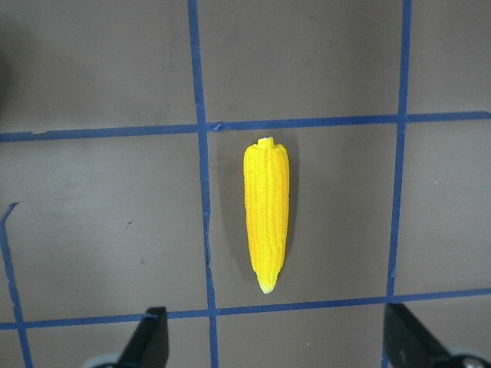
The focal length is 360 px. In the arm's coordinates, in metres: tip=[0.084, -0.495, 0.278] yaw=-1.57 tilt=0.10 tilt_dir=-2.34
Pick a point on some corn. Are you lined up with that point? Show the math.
Corn: at (266, 172)
Where the gripper would land: (243, 198)
Error right in the image ≈ 0.024 m
Error up in the image ≈ 0.033 m
Image right, in the arm's axes = (cos(yaw), sin(yaw)) = (cos(-1.57), sin(-1.57)) = (0.001, -1.000)
Image up, in the arm's axes = (-sin(yaw), cos(yaw)) = (1.000, 0.001)
Move = error right × image right + error up × image up = 0.024 × (0.001, -1.000) + 0.033 × (1.000, 0.001) = (0.033, -0.024) m
New position = tip + move = (0.084, -0.495) + (0.033, -0.024) = (0.117, -0.519) m
Length of the move = √(0.033² + (-0.024)²) = 0.041 m
Lined up (within 0.02 m)? 0.041 ≥ 0.02, so no
